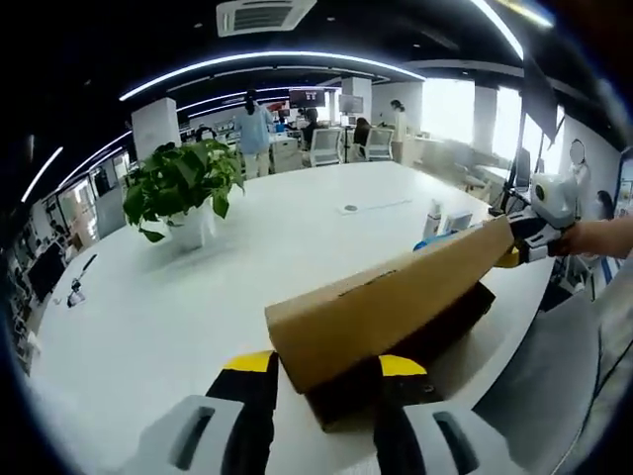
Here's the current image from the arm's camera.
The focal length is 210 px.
**What is the range offset of the white table at pixel [199, 288] behind the shoe box at pixel [395, 327]?**
About 28.1 cm

**What is the range offset of the spot at pixel [224, 148] behind the spot at pixel [464, 255]?**
About 34.3 cm

**What is the range offset of the spot at pixel [436, 384] behind the spot at pixel [398, 311]?**
About 11.8 cm

**What is the range offset of the spot at pixel [421, 200] behind the spot at pixel [168, 288]?**
About 33.4 cm

